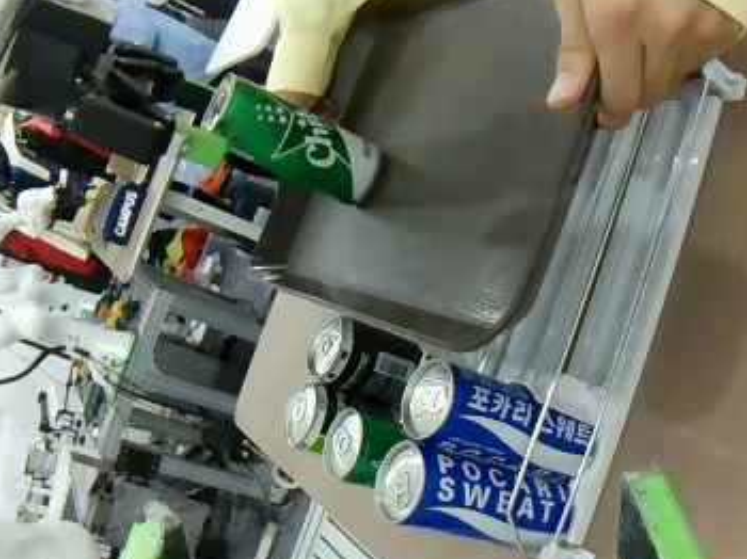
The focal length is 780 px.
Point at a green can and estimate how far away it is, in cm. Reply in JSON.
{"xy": [361, 438], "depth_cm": 52.5}
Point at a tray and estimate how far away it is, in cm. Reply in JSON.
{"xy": [442, 80], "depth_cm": 58.6}
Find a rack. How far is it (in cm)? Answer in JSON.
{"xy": [579, 348], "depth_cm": 58.0}
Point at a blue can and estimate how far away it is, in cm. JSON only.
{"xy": [462, 410], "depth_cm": 45.8}
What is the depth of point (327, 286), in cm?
62.5
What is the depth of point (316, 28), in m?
0.67
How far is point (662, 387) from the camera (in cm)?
51.5
